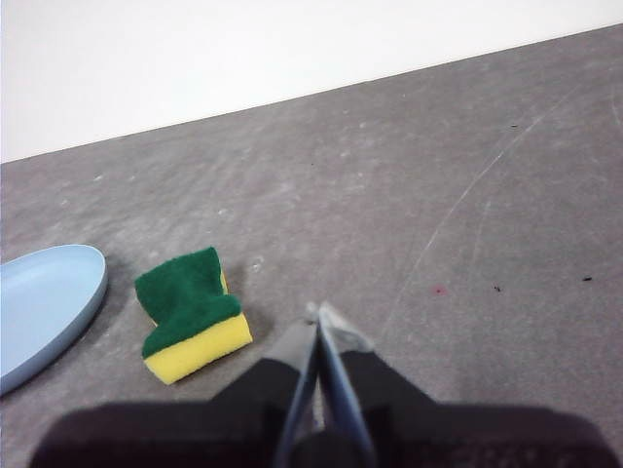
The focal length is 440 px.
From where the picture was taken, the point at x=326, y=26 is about 70.8 cm away.
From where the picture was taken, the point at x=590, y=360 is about 23.3 cm away.
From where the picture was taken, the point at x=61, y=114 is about 86.4 cm away.
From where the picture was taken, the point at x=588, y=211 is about 32.8 cm away.
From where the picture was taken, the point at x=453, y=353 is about 25.8 cm away.
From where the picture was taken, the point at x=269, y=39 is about 73.1 cm away.
